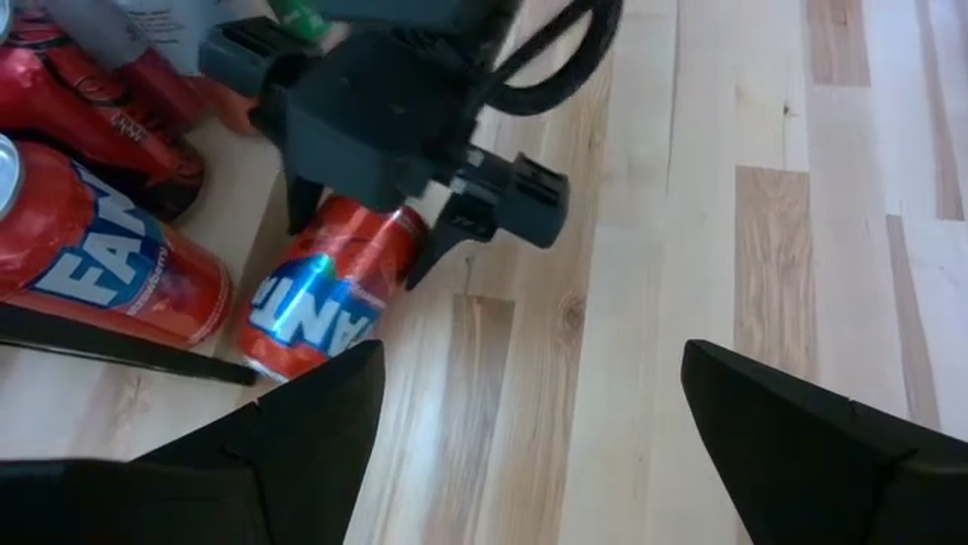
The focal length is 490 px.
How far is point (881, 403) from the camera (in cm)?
26.8
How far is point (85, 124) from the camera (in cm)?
22.8
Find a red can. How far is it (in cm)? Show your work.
Position in the image: (102, 270)
Edges: (88, 322), (121, 193)
Apparent span = √((121 − 88)² + (322 − 193)²) = 133 px
Actual span ≈ 5.4 cm
Distance from the camera = focal length × actual span / apparent span = 490 × 5.4 / 133 = 19.9 cm
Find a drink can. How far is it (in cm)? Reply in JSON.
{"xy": [106, 37], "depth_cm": 22.6}
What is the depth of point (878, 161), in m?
0.319
